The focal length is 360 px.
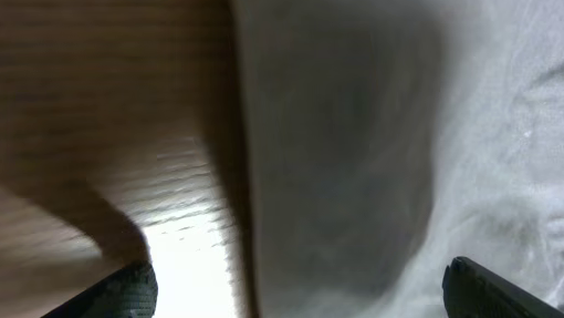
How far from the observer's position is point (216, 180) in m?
0.104

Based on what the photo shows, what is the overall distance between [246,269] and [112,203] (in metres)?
0.047

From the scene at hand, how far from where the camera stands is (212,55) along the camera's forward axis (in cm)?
9.3

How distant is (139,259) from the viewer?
0.102m

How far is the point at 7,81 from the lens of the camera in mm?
78

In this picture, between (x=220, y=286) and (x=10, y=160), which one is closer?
(x=10, y=160)

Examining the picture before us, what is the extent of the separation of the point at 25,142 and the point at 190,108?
0.037 meters

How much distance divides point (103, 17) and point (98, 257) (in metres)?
0.060

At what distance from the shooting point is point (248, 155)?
0.108m

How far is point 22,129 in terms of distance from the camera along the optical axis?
0.082 metres

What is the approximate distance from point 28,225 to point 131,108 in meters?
0.037

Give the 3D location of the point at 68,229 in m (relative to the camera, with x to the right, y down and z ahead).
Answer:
(-0.053, 0.018, 0.092)

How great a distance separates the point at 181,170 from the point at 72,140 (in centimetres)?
2.7

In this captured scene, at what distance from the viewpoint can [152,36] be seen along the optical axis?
0.086 meters

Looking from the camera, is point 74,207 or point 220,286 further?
point 220,286

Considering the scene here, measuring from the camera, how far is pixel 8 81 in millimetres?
78

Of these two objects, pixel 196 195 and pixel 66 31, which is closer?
pixel 66 31

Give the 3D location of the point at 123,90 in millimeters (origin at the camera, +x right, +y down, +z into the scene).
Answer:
(-38, -16, 87)

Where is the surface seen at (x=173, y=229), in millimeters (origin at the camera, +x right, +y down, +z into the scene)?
(-31, 20, 103)

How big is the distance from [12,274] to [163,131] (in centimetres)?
4.9

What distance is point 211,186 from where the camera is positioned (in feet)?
0.342
